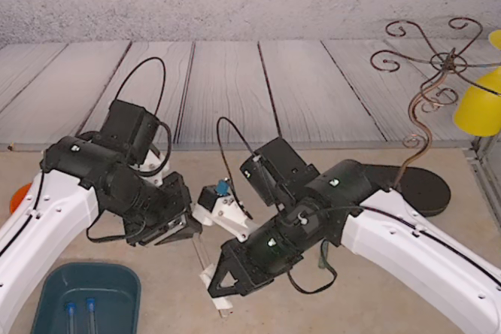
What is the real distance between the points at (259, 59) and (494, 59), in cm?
40.6
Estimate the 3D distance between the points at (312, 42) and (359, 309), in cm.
50.2
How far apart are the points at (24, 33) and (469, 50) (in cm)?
78.4
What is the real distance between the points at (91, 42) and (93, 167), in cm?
56.5
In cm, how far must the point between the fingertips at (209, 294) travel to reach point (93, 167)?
27.6
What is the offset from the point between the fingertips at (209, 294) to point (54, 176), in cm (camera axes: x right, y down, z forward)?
-16.6, -15.6, -19.0
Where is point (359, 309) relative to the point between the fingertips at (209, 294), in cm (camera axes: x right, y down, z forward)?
26.6, 6.5, 20.8
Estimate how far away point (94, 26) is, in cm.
105.9
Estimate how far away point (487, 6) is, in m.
1.025
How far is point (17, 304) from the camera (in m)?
0.516
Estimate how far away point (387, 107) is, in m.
1.203
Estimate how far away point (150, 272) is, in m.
1.032
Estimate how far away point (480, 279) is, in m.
0.496
